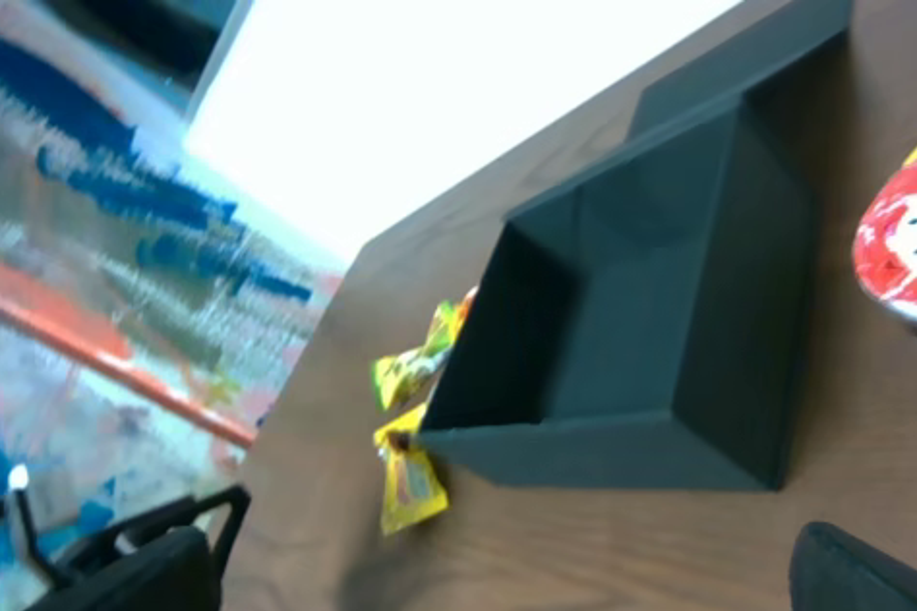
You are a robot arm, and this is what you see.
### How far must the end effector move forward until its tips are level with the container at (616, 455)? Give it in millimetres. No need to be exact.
Moving straight along its axis, the tool tip reaches the level of the container at (616, 455) after 175 mm.

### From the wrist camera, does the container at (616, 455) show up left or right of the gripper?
Relative to my fingers, the container at (616, 455) is on my right.

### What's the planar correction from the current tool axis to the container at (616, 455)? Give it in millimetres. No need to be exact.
The alignment correction needed for the container at (616, 455) in the tool frame is 56 mm to the right and 98 mm down.

